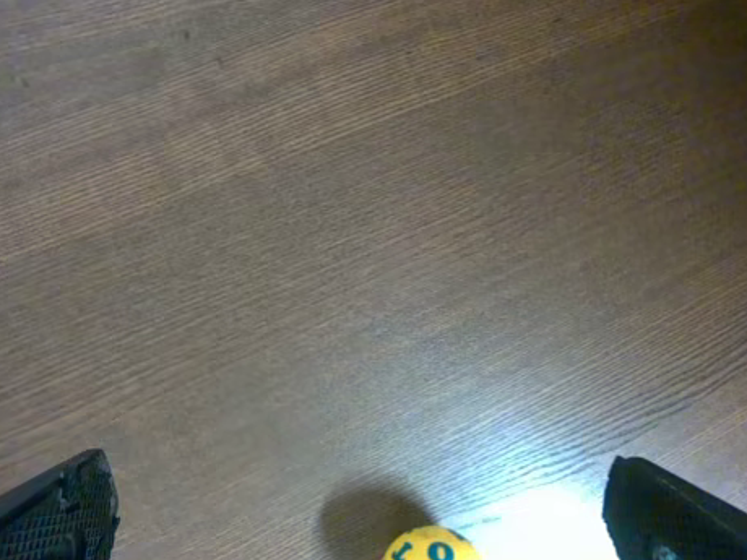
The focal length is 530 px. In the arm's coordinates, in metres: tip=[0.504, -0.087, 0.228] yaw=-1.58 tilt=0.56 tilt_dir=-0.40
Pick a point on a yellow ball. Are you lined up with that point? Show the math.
Yellow ball: at (431, 555)
Going straight down, the gripper lands at: (280, 375)
Offset right in the image: about 0.078 m
Offset up in the image: about -0.094 m
Image right, in the arm's axes = (cos(yaw), sin(yaw)) = (cos(-1.58), sin(-1.58)) = (-0.009, -1.000)
Image up, in the arm's axes = (-sin(yaw), cos(yaw)) = (1.000, -0.009)
Move = offset right * image right + offset up * image up = 0.078 * (-0.009, -1.000) + (-0.094) * (1.000, -0.009) = (-0.095, -0.077) m
Goal = tip + move = (0.504, -0.087) + (-0.095, -0.077) = (0.409, -0.164) m
Distance to move = sqrt((-0.095)^2 + (-0.077)^2) = 0.122 m
Lined up (within 0.02 m)? 0.122 >= 0.02, so no
